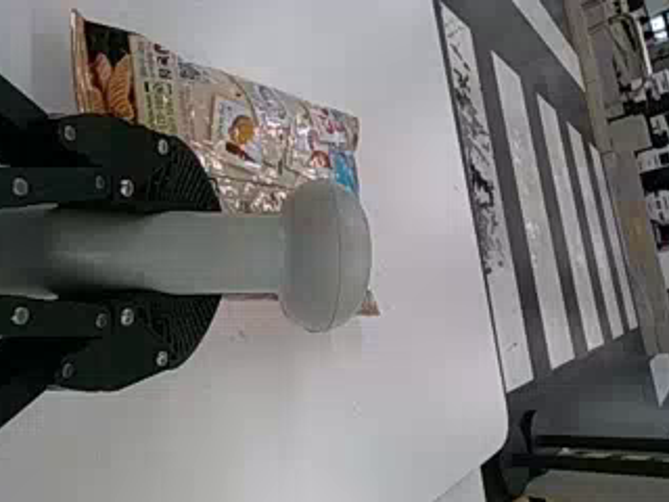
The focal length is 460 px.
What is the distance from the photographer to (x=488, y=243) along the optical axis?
247.1 cm

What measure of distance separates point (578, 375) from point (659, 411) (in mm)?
3140

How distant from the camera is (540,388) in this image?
2.601m

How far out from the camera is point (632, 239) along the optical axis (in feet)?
19.024

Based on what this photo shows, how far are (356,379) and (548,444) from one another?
2.444m

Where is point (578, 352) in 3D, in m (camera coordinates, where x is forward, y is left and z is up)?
(3.282, -1.819, -0.759)

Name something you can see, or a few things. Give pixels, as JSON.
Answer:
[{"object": "scanner", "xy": [327, 256]}, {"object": "brown bag", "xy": [256, 134]}]

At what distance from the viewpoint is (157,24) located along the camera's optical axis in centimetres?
30.3

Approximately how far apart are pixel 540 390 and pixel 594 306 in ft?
5.682

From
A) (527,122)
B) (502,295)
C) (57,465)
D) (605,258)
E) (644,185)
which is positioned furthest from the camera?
(644,185)

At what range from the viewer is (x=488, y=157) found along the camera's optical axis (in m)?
2.720

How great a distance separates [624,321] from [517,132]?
2841 millimetres

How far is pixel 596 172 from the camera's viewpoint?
522.5cm

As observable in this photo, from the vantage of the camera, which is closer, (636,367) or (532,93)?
(532,93)

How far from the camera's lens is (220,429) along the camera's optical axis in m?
0.275

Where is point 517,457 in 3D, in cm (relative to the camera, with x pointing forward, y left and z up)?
(206.9, -85.5, -96.4)

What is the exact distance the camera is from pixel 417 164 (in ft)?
1.675

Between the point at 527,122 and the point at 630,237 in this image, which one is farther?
the point at 630,237
